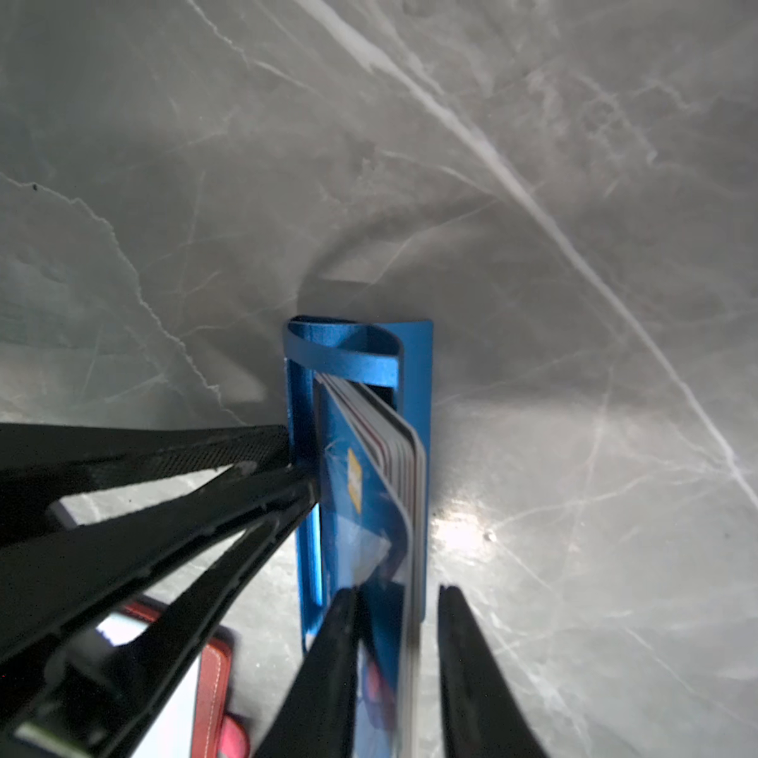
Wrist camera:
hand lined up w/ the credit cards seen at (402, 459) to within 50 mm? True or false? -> True
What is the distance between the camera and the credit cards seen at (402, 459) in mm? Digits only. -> 85
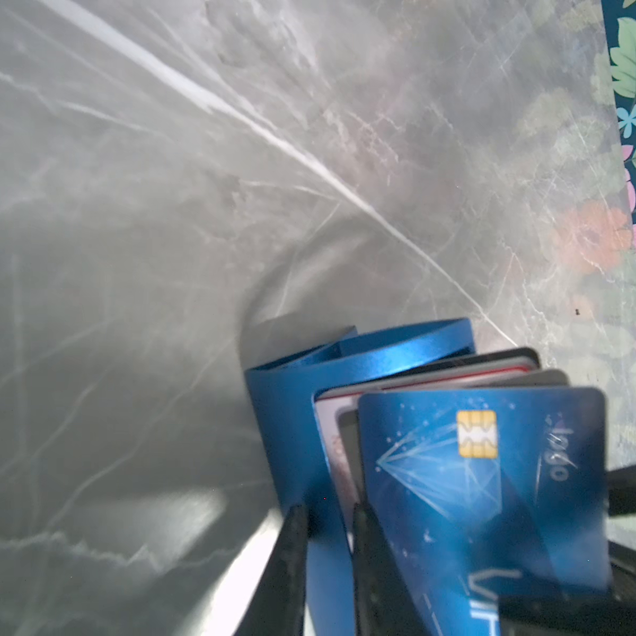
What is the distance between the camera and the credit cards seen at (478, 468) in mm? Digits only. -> 77
